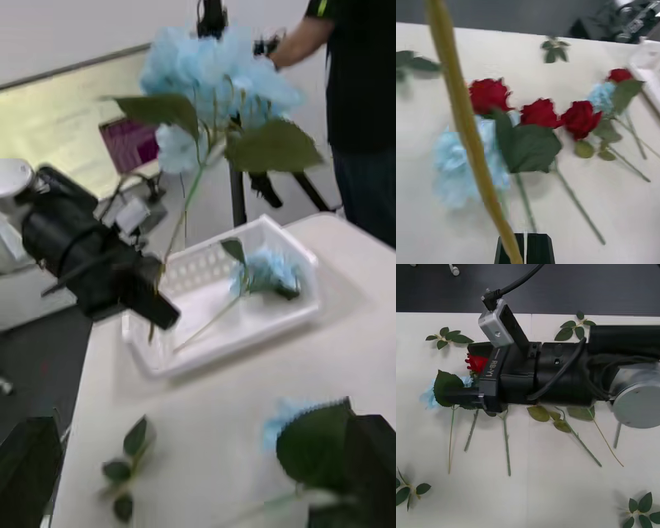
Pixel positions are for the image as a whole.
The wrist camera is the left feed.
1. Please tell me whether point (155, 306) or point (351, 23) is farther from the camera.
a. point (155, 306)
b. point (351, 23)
b. point (351, 23)
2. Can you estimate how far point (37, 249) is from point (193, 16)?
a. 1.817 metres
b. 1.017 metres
a. 1.817 metres
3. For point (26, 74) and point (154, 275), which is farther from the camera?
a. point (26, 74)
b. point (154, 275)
a. point (26, 74)
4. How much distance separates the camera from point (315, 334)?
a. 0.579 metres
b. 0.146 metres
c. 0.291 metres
a. 0.579 metres
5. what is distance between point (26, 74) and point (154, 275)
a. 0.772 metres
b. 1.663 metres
b. 1.663 metres
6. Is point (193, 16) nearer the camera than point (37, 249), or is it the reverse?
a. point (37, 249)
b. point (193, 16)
a. point (37, 249)
